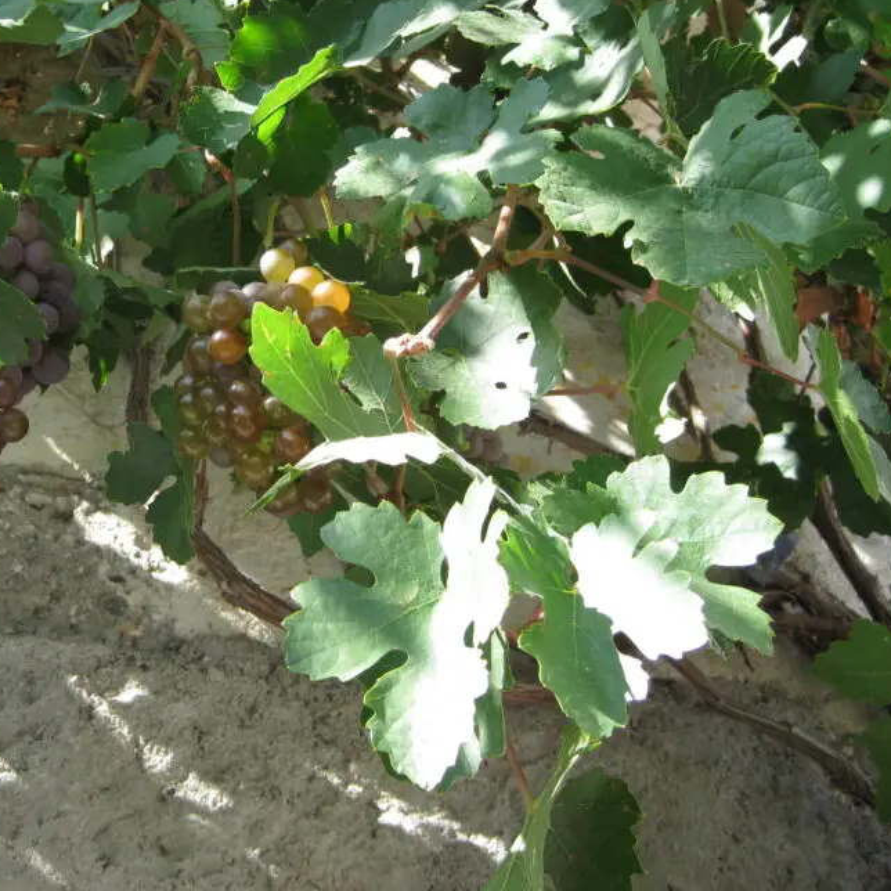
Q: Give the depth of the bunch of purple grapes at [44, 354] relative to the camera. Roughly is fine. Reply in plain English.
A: The depth is 112 cm.
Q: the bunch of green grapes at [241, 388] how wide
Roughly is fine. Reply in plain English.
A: Approximately 10 cm.
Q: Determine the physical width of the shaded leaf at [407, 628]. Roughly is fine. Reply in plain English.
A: It's about 10 cm across.
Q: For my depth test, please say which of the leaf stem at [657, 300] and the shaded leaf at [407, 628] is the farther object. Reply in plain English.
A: The leaf stem is more distant.
